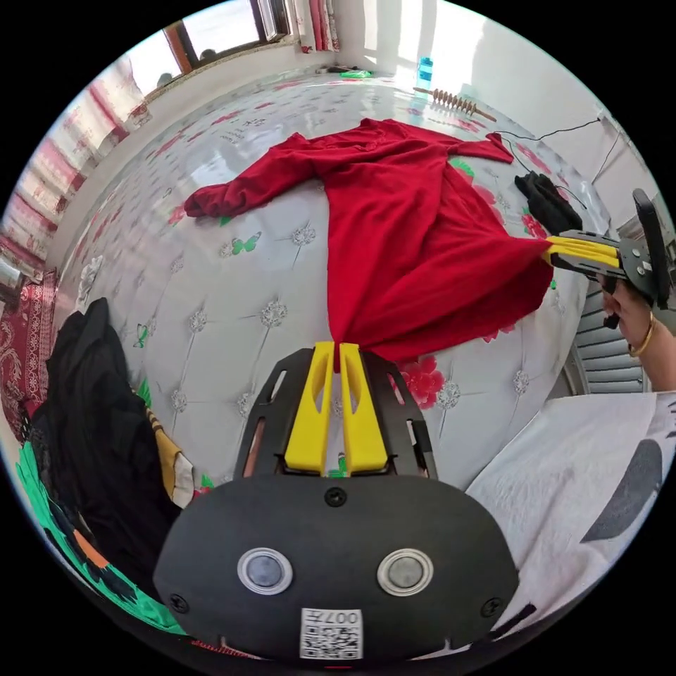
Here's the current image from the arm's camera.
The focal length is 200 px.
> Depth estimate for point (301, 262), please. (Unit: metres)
0.297 meters.
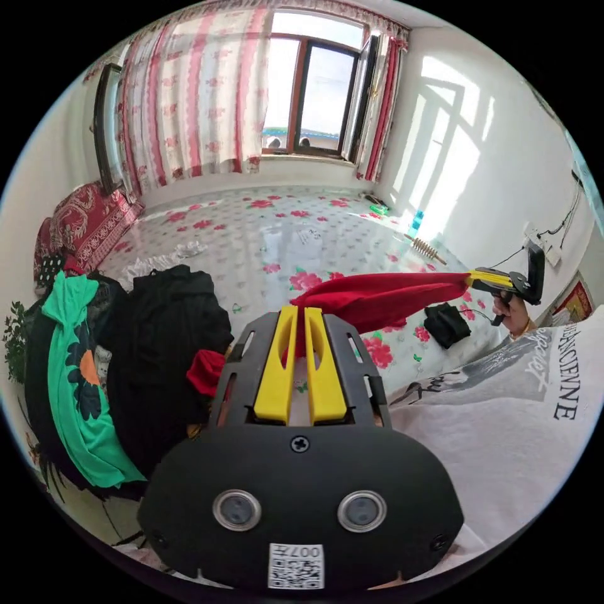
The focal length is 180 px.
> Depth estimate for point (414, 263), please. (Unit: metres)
1.283 meters.
